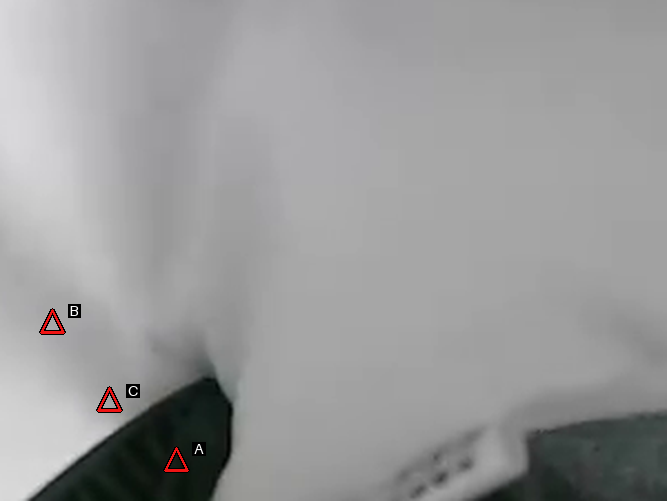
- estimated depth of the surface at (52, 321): 6.0 inches
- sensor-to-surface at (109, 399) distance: 6.2 inches
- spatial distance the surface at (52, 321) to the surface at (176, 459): 1.2 inches
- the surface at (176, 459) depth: 5.6 inches
